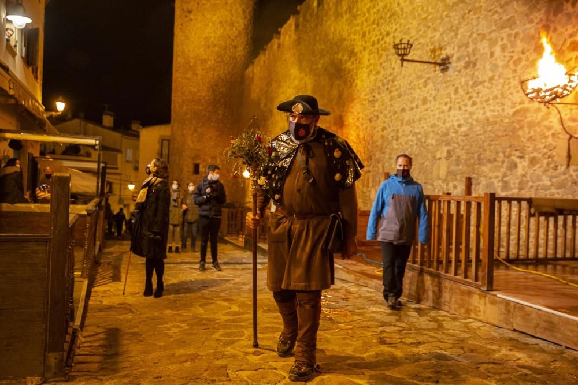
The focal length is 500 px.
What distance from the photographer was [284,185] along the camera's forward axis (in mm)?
3404

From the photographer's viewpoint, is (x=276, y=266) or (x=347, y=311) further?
(x=347, y=311)

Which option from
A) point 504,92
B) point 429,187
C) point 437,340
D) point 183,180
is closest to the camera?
point 437,340

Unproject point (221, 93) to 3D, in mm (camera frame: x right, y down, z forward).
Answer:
(-3451, -5022, 25281)

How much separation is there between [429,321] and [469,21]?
6.13 meters

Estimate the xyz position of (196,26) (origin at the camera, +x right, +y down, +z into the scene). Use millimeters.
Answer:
(-4594, -8215, 24641)

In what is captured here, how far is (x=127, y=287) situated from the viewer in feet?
20.0

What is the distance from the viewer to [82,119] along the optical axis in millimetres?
40562

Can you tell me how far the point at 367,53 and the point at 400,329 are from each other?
9446mm

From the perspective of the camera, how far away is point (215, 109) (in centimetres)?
2534

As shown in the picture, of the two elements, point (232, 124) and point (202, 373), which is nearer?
point (202, 373)

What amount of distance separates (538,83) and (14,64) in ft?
37.5

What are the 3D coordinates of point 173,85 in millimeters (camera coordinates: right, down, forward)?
(-5822, -5428, 25125)

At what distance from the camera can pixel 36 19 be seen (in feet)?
48.7

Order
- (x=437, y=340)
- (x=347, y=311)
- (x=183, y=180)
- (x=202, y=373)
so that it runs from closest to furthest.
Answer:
(x=202, y=373) < (x=437, y=340) < (x=347, y=311) < (x=183, y=180)

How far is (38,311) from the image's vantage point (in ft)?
9.57

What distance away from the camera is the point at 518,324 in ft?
14.0

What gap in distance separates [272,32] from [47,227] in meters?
23.8

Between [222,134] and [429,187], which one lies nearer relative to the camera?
[429,187]

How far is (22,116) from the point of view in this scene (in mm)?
12914

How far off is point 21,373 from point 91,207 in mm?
3385

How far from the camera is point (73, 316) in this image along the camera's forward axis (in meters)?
3.96

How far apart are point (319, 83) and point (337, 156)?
12901mm
